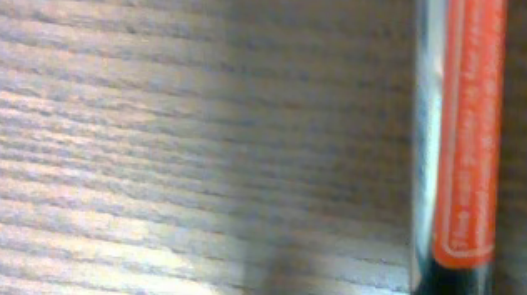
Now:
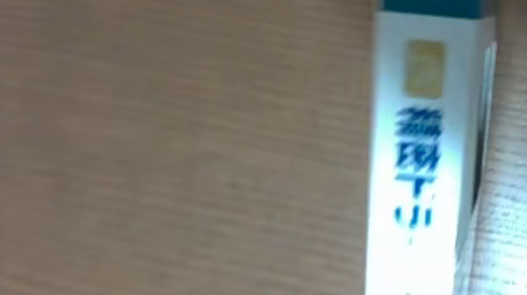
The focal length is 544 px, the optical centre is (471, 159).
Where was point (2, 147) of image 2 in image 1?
out of view
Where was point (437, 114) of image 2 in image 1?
out of view
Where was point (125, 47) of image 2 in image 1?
out of view
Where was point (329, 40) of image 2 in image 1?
out of view
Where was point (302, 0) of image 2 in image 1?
out of view
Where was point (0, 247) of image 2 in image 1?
out of view
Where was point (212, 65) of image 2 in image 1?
out of view
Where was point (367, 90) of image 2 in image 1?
out of view
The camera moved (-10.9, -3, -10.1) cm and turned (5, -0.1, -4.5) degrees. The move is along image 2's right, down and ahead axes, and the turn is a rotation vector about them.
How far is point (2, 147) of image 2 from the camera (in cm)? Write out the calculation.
Same point in image 1: out of view, so can't triangulate
Depth ≈ 22.0 cm
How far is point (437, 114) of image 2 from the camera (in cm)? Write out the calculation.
Same point in image 1: out of view, so can't triangulate
Depth ≈ 11.3 cm
